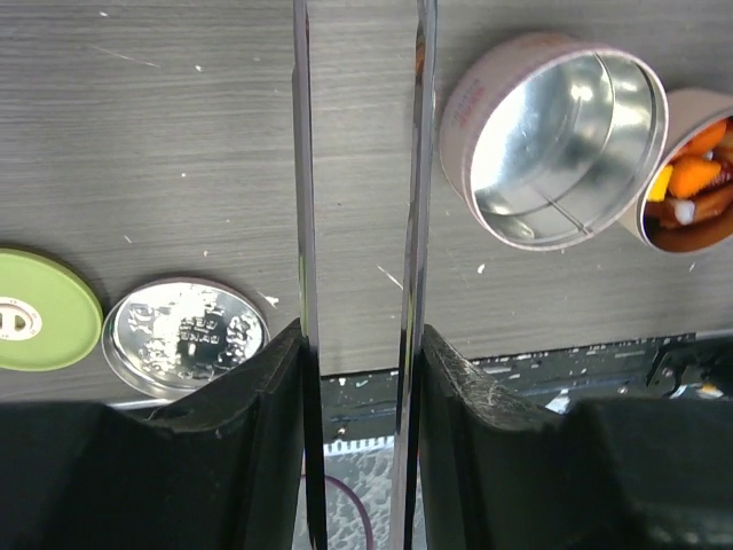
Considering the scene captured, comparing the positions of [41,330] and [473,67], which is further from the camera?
[41,330]

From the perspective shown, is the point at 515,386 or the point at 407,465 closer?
the point at 407,465

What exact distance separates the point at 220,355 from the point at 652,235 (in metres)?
0.387

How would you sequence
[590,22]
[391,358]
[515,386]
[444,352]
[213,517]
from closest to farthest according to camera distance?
[213,517]
[444,352]
[590,22]
[391,358]
[515,386]

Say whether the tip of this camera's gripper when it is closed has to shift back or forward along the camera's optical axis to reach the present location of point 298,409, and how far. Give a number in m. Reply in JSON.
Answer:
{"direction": "back", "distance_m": 0.031}

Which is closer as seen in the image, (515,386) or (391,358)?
(391,358)

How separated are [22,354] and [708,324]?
698 mm

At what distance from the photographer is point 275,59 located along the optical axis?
0.940 ft

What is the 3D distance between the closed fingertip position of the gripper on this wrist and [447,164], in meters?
0.214

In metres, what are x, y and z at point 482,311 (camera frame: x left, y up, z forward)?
(-0.114, -0.034, 0.442)

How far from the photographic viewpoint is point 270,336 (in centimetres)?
41.3

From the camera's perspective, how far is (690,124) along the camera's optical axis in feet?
0.989

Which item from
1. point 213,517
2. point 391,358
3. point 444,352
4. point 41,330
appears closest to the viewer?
point 213,517

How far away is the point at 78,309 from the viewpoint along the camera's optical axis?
1.146 ft

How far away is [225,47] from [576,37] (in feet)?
0.783

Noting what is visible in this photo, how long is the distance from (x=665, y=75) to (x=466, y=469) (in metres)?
0.390

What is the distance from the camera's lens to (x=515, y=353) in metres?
0.487

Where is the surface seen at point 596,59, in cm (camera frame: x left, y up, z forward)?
(-15.2, 14.5, 29.6)

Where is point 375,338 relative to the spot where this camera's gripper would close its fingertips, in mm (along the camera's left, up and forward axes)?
(-10, -43, 289)

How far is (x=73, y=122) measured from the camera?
0.939 feet

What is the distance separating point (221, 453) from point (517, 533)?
0.038 m

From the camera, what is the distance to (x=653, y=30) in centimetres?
31.8

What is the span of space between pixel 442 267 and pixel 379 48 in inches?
7.44

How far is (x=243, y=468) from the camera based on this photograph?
0.219ft

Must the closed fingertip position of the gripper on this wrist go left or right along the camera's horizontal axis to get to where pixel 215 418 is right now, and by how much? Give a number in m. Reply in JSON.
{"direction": "left", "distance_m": 0.021}

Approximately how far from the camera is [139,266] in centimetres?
35.2

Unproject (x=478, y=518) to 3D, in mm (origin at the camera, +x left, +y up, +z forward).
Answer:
(-17, -37, 69)
